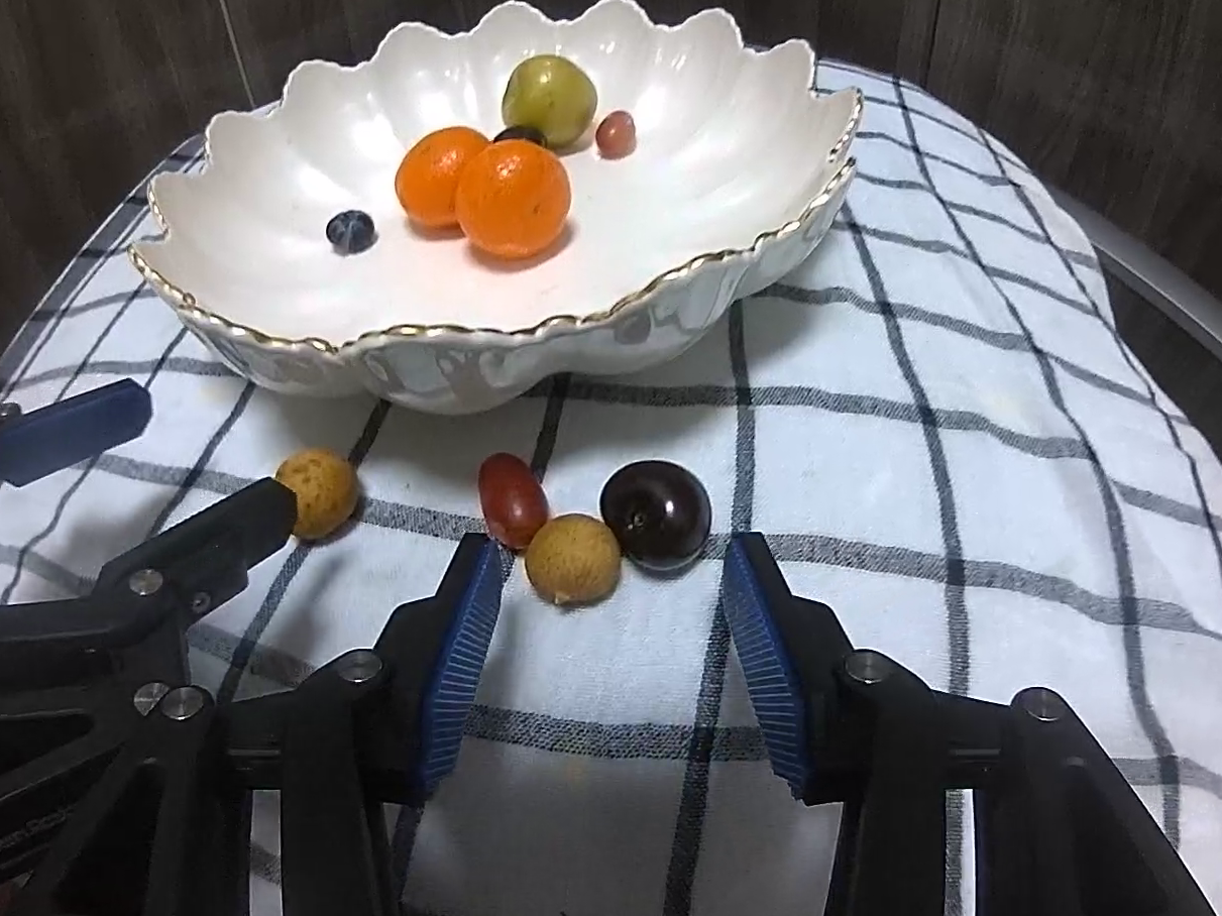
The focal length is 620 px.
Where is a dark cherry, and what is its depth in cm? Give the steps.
Location: (655, 506)
Edge pixels: (628, 464), (690, 560)
Apparent span = sqrt((690 - 628)^2 + (560 - 464)^2) = 114 px
Real span ≈ 2.8 cm
Depth = focal length * real span / apparent span = 620 * 2.8 / 114 = 15.2 cm
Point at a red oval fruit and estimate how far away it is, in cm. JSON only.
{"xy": [515, 511], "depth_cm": 15.6}
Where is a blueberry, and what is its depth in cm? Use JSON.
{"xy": [352, 233], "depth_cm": 24.6}
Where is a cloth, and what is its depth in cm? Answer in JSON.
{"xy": [941, 434], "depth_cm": 17.5}
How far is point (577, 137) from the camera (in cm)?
29.5
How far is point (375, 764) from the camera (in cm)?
6.1
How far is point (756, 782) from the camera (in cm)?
11.5
